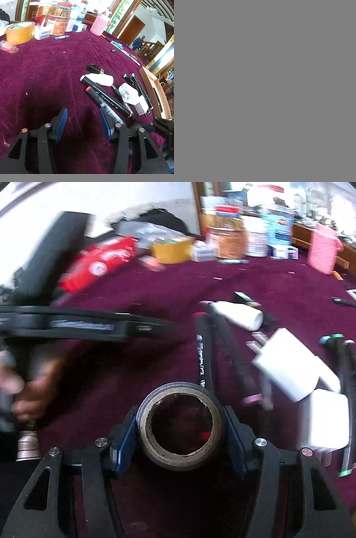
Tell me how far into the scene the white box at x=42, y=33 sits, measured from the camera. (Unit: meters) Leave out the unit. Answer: 0.190
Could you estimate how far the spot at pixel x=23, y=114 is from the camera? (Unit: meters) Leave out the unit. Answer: 0.090
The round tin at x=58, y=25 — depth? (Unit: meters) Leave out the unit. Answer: 0.205
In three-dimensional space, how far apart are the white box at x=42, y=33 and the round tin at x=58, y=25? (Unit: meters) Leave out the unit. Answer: 0.057
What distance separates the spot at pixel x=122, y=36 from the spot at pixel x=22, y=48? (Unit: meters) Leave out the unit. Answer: 5.244
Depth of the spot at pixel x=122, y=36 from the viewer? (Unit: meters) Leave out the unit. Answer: 3.919
